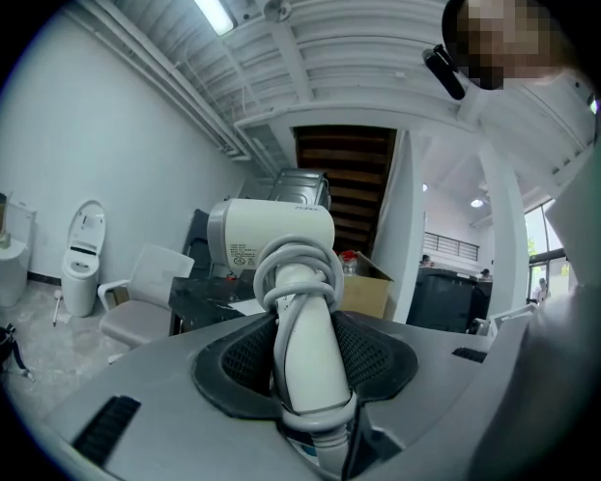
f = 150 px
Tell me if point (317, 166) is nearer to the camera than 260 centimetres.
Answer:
Yes
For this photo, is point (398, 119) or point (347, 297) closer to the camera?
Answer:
Point (347, 297)
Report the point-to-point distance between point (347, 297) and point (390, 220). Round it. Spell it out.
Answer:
One hundred thirty centimetres
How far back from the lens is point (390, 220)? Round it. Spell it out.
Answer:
One hundred fifty-eight centimetres
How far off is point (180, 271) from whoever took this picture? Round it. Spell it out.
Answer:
Ninety-two centimetres
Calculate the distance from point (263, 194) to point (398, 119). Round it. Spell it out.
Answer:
Two hundred ninety centimetres
